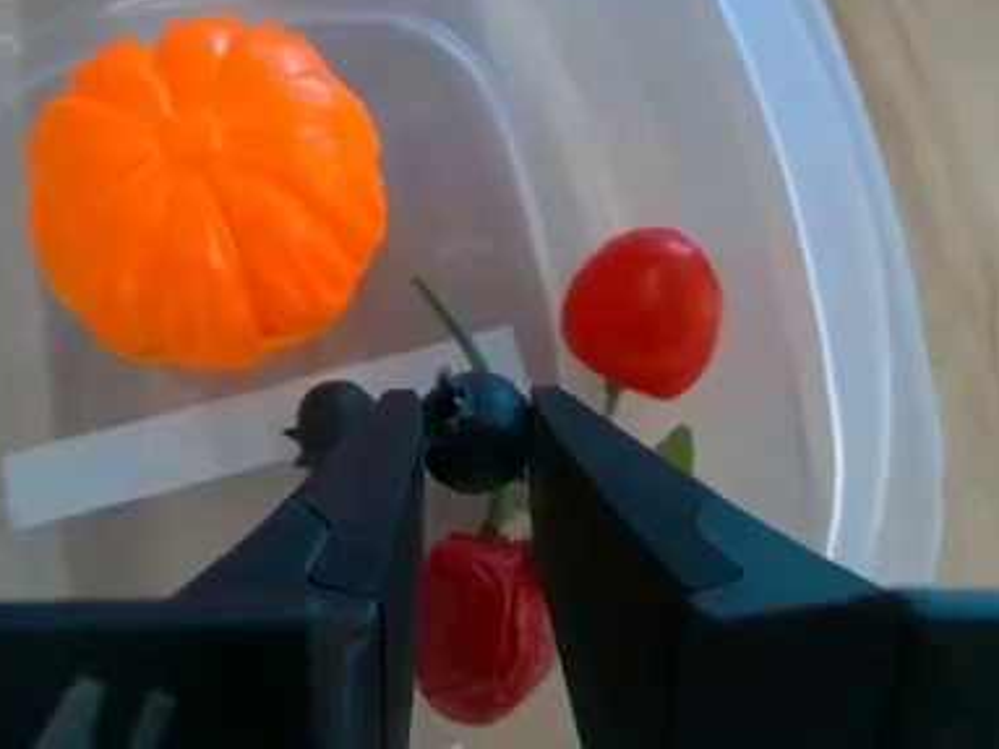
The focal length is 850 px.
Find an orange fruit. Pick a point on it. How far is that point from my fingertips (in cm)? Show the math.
Where the fingertips would meet: at (486, 429), depth ≈ 10.9 cm
Orange fruit: at (207, 189), depth ≈ 11.3 cm
Ahead = object depth − fingertip depth = 11.3 − 10.9 = 0.4 cm
Right of the fingertips ≈ -3.7 cm
Down from the fingertips ≈ -3.1 cm
Distance = √(ahead² + right² + down²) = √(0.4² + (-3.7)² + (-3.1)²) = 4.8 cm
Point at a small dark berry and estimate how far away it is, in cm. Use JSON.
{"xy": [473, 437], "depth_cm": 10.2}
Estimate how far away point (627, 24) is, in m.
0.166
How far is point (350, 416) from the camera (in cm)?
13.6
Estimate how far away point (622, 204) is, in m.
0.157
